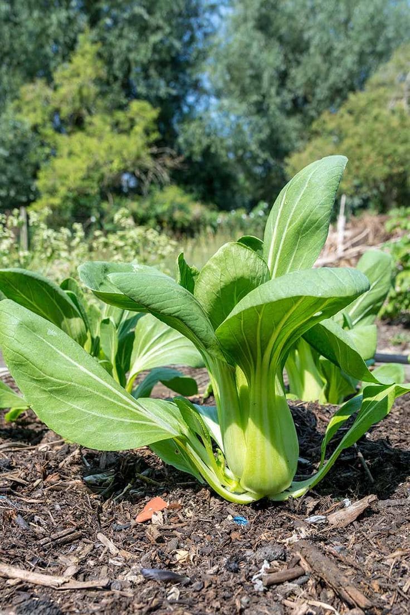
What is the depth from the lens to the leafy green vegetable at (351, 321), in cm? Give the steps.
Edges: (389, 254), (291, 397)
True size parallel to the image plane ~ 22.9 cm
Apparent size = sqrt((389 - 291)**2 + (397 - 254)**2) = 173 px
Focal length ~ 720 px
Depth = focal length * true size / apparent size = 720 * 22.9 / 173 = 95.3 cm
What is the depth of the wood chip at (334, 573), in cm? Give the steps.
Edges: (296, 542), (368, 609)
True size parallel to the image plane ~ 7.4 cm
Apparent size = sqrt((368 - 296)**2 + (609 - 542)**2) = 98 px
Depth = focal length * true size / apparent size = 720 * 7.4 / 98 = 54.4 cm
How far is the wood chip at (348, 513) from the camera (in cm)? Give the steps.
Edges: (328, 524), (377, 500)
True size parallel to the image plane ~ 4.7 cm
Apparent size = sqrt((377 - 328)**2 + (524 - 500)**2) = 55 px
Depth = focal length * true size / apparent size = 720 * 4.7 / 55 = 61.5 cm
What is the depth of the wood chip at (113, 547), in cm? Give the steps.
Edges: (97, 534), (131, 558)
True size parallel to the image plane ~ 3.5 cm
Apparent size = sqrt((131 - 97)**2 + (558 - 534)**2) = 42 px
Depth = focal length * true size / apparent size = 720 * 3.5 / 42 = 60.0 cm
